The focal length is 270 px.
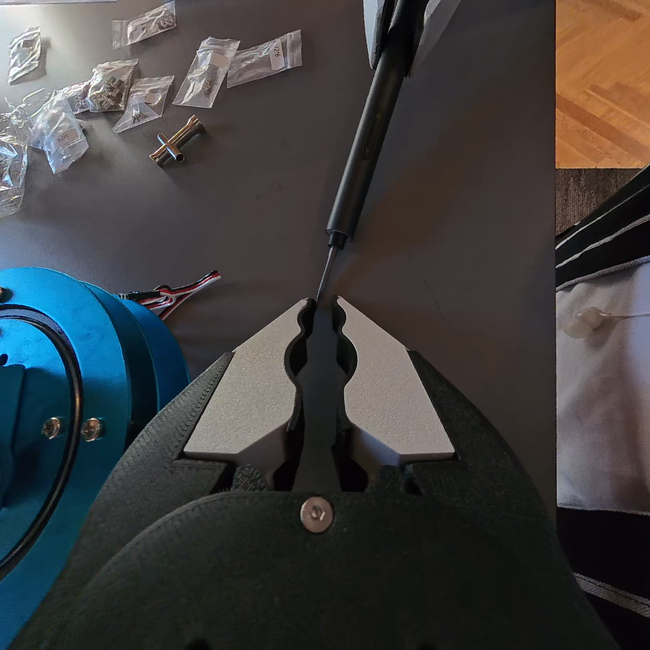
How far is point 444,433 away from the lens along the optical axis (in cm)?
6.8

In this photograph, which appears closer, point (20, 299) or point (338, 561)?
point (338, 561)

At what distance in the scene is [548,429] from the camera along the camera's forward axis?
0.399 ft

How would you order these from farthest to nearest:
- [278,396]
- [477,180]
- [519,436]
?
[477,180] → [519,436] → [278,396]

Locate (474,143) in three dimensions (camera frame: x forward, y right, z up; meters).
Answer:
(0.163, 0.089, 0.109)

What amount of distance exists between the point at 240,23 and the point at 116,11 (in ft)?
0.510

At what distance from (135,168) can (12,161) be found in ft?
0.433

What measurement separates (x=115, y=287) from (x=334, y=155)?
0.174 metres

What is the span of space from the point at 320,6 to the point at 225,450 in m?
0.323

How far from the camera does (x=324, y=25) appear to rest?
8.33 inches

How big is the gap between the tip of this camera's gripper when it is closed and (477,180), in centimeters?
11.2

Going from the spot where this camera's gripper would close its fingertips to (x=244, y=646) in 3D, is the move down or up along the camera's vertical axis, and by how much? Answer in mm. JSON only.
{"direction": "down", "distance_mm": 58}

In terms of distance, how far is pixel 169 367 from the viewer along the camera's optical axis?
0.338ft

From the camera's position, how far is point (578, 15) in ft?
4.516

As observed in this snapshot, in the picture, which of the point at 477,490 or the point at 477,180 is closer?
the point at 477,490

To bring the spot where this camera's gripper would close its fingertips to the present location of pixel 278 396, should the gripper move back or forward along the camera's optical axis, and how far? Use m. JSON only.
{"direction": "back", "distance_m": 0.074}

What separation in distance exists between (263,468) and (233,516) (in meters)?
0.020

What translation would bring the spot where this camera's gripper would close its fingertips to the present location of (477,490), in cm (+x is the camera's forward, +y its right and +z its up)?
(-9.6, 3.3, -4.9)

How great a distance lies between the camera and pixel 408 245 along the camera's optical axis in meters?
0.156

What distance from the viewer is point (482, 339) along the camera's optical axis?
0.447 ft

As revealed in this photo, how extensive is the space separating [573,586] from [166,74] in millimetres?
367

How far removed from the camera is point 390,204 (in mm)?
164

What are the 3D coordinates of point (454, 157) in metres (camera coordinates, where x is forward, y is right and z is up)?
(0.163, 0.077, 0.100)

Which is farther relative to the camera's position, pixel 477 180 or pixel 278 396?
pixel 477 180

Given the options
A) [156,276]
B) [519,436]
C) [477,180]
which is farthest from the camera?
[156,276]

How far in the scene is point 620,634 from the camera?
11.8 centimetres

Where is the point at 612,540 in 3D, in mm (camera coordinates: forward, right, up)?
(123, 130, -97)
